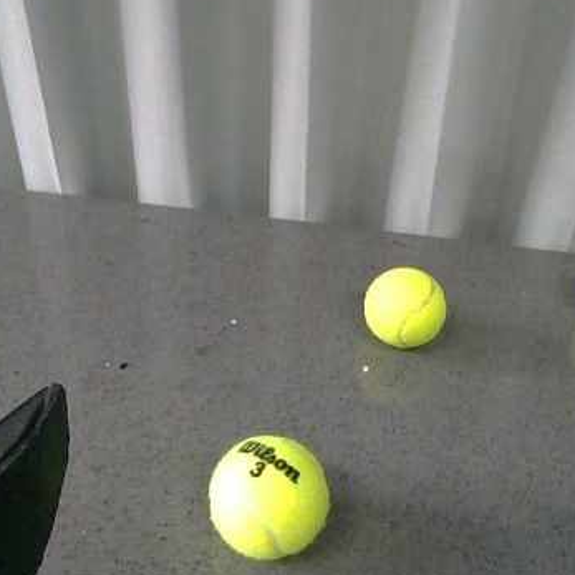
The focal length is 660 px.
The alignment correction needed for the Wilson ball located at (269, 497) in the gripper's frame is 0.01 m left and 0.21 m down.
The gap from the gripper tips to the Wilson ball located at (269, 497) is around 0.27 m.
